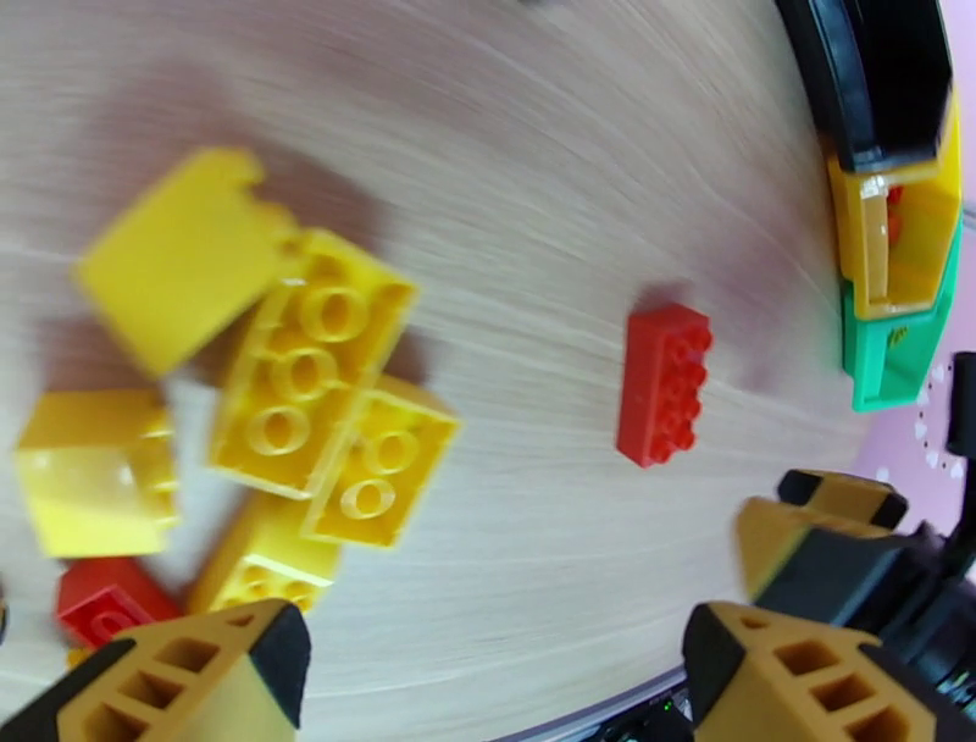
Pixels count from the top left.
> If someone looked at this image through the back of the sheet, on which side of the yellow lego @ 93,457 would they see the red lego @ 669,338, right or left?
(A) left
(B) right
(A)
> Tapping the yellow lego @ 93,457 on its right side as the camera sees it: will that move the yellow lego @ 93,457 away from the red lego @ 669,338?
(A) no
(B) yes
(B)
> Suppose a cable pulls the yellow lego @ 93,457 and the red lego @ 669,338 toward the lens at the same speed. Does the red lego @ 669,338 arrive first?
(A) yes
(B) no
(B)
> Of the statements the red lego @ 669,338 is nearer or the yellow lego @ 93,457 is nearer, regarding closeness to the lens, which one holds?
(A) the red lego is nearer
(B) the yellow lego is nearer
(B)
